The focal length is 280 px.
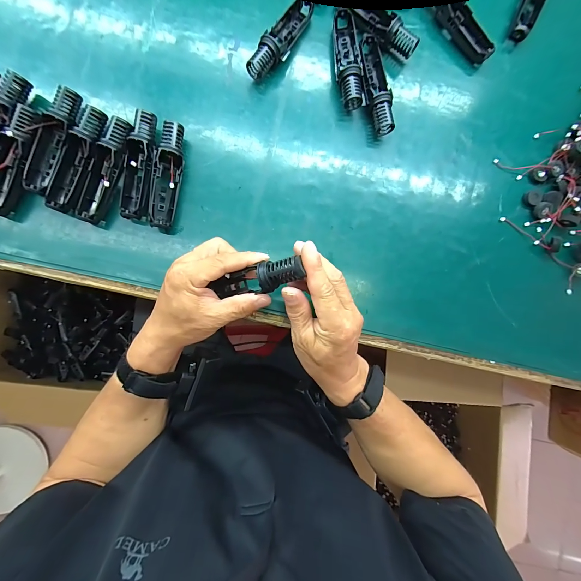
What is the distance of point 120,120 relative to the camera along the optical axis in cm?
31.8

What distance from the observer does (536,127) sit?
1.262 ft

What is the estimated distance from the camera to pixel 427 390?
0.906m

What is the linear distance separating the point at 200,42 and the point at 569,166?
1.678 feet

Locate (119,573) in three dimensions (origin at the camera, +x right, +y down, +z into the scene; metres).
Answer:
(-0.107, 0.177, 0.176)

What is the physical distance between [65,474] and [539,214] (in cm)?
63.6

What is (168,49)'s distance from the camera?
0.354 m

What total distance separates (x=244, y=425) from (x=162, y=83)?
436 mm

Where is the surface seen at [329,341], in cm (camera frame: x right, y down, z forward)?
(3.7, 4.9, 26.7)

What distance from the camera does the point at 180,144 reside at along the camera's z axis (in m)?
0.335

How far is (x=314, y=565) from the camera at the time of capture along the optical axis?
0.627ft

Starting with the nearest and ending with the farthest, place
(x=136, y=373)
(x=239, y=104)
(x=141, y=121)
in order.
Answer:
1. (x=136, y=373)
2. (x=141, y=121)
3. (x=239, y=104)

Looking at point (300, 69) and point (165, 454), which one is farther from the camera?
point (300, 69)

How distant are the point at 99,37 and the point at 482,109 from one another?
1.662 feet

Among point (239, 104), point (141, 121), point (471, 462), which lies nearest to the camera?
point (141, 121)

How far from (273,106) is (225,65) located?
0.078m

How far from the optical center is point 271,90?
0.363 meters

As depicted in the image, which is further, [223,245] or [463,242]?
[463,242]

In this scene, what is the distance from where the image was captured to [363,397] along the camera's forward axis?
0.988 ft

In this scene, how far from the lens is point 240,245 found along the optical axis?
347mm

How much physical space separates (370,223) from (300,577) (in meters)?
0.341

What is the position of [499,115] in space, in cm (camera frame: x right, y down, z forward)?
(28.6, -24.0, 38.4)

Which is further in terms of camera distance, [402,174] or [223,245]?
[402,174]
